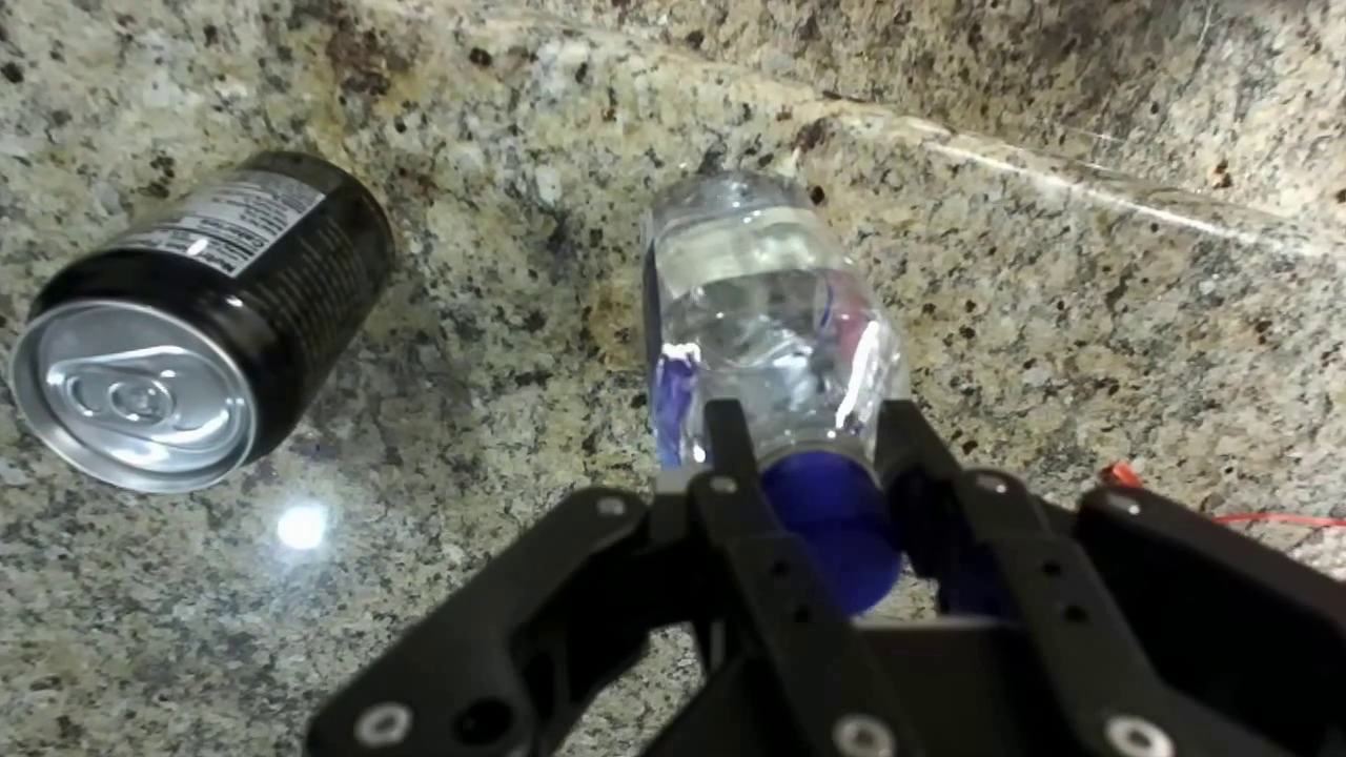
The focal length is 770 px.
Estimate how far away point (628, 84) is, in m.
0.274
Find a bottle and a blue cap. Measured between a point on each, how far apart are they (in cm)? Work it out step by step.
Bottle: at (773, 338), depth ≈ 18.3 cm
Blue cap: at (824, 497), depth ≈ 14.7 cm
Difference across the image ≈ 3.3 cm
Depth difference = 18.3 - 14.7 = 3.6 cm
Total distance = √(difference across the image² + depth difference²) = √(3.3² + 3.6²) = 4.9 cm
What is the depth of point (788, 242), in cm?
21.5
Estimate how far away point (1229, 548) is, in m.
0.109
